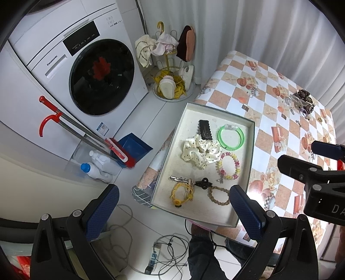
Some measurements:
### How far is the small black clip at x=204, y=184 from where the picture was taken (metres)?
Depth: 0.296 metres.

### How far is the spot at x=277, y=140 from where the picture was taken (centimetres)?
33.9 centimetres or so.

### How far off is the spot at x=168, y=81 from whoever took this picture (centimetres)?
It's 88.7 centimetres away.

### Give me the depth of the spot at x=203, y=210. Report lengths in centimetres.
Roughly 29.3 centimetres.

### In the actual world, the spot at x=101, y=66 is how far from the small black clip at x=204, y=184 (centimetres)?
I get 76.9 centimetres.

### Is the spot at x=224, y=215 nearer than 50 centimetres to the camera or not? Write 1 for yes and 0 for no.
1

